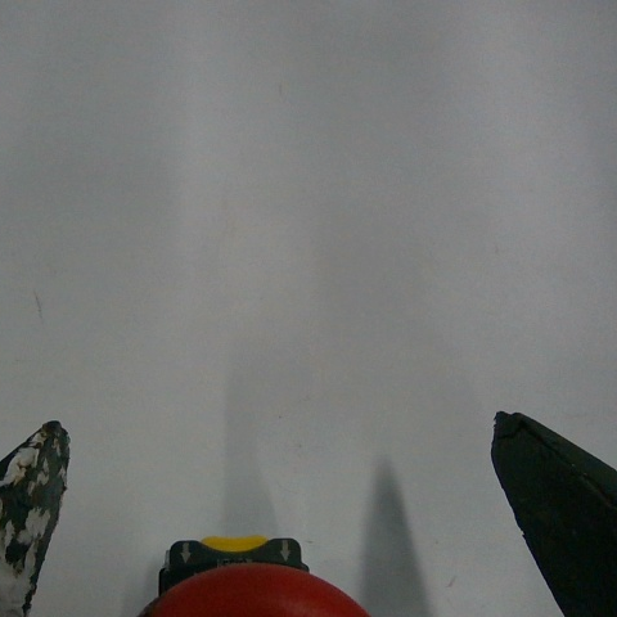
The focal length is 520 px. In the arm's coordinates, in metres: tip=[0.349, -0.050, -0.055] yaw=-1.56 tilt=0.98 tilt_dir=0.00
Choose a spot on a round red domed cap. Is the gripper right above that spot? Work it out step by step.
Round red domed cap: pixel (241, 590)
Going straight down, the gripper lands at: (270, 470)
Error right in the image: about -0.008 m
Error up in the image: about -0.026 m
Image right, in the arm's axes = (cos(yaw), sin(yaw)) = (cos(-1.56), sin(-1.56)) = (0.011, -1.000)
Image up, in the arm's axes = (-sin(yaw), cos(yaw)) = (1.000, 0.011)
Move = error right * image right + error up * image up = -0.008 * (0.011, -1.000) + (-0.026) * (1.000, 0.011) = (-0.026, 0.008) m
New position = tip + move = (0.349, -0.050) + (-0.026, 0.008) = (0.323, -0.042) m
Length of the move = sqrt((-0.026)^2 + 0.008^2) = 0.027 m
Lined up (within 0.02 m)? 0.027 >= 0.02, so no
